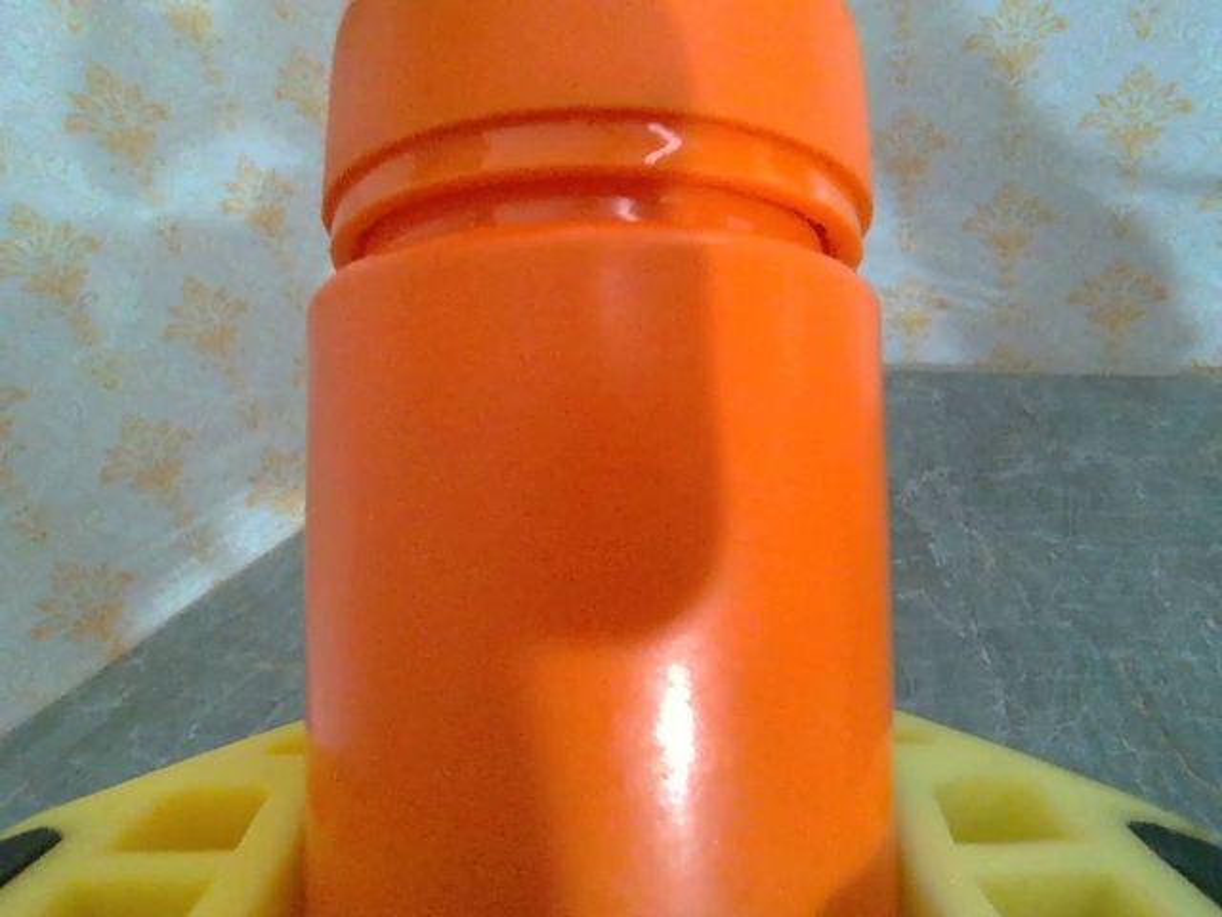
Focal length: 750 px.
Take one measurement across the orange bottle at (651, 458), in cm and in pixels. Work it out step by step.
True size ≈ 4.5 cm
Edges: (310, 458), (883, 458)
Apparent size = 883 - 310 = 573 px
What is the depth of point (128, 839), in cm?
6.1
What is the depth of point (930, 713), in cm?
29.2
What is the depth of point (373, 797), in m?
0.05
